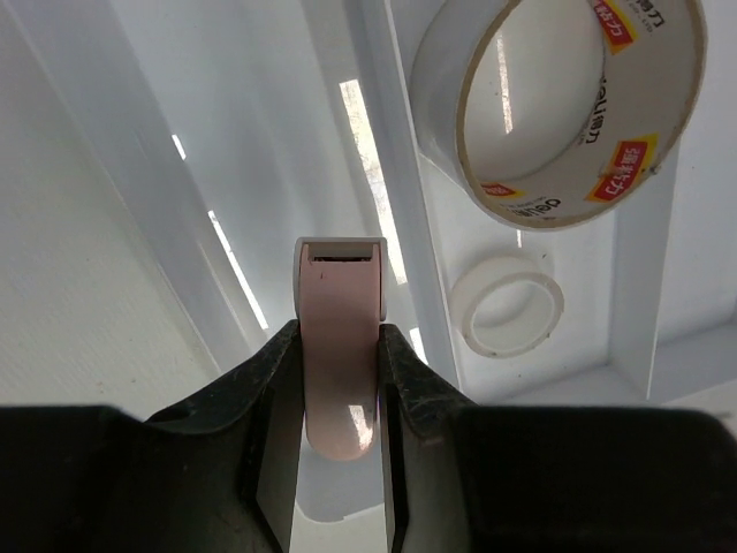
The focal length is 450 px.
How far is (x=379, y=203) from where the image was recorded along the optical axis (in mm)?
194

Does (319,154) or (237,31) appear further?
(319,154)

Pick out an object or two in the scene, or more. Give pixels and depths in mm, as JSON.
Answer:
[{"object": "raised white wall", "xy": [392, 196], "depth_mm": 193}]

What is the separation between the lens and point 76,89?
149 millimetres

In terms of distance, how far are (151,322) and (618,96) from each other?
0.712ft

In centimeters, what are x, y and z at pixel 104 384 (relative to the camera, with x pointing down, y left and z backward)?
(5.0, 12.5, -21.9)

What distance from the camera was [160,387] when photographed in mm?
226

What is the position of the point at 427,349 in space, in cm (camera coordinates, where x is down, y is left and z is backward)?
(3.6, -3.6, -23.9)

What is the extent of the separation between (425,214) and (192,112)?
0.318 ft

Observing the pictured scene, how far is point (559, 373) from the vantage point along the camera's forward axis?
26.7cm

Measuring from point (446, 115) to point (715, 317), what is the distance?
23.7cm

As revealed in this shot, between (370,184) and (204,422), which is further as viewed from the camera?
(370,184)

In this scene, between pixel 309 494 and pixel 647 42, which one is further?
pixel 309 494

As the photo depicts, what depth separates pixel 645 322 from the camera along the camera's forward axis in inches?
9.00

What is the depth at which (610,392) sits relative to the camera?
0.26 meters

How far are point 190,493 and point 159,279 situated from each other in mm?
160

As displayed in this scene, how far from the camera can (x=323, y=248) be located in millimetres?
139

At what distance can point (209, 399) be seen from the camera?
8.2 cm
